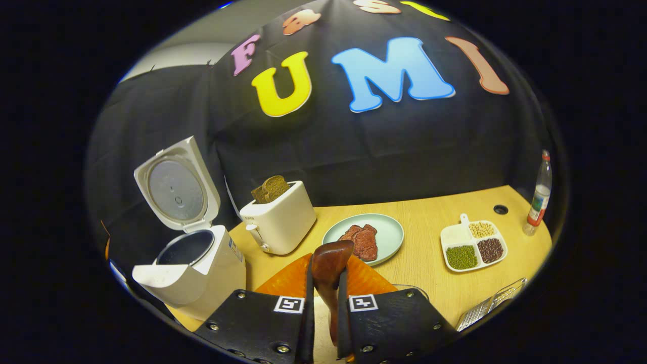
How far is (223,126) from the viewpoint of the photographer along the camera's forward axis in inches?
30.14

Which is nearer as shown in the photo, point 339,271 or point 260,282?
point 339,271

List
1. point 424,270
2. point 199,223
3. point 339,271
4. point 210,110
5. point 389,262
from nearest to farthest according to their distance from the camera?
point 339,271 → point 424,270 → point 389,262 → point 199,223 → point 210,110

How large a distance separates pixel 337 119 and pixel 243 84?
585 millimetres

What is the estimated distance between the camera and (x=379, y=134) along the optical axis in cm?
45.7

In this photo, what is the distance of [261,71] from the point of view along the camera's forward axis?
1.775ft

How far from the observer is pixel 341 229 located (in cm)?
45.6

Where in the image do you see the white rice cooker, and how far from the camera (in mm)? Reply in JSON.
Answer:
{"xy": [202, 273], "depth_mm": 173}

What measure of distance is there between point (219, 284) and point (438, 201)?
0.650 meters

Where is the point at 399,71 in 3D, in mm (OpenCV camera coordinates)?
(227, -389, 330)

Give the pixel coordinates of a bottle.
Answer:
[538,197]

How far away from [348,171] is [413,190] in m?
0.242

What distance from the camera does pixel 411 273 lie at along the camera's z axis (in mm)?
251

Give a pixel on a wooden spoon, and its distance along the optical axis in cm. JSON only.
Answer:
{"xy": [331, 258], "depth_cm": 10.2}

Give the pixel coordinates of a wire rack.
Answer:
[490,303]

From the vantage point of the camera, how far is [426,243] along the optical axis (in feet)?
1.021

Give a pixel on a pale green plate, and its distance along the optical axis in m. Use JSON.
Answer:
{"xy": [389, 230], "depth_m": 0.397}

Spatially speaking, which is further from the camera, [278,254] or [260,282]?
[278,254]

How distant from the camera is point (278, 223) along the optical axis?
0.387 meters

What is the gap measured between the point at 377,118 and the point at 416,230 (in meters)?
0.386

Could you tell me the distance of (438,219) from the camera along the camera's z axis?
37.6cm

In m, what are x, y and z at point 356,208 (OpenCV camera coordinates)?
(0.123, 0.096, 0.589)

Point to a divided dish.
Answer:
(472,245)
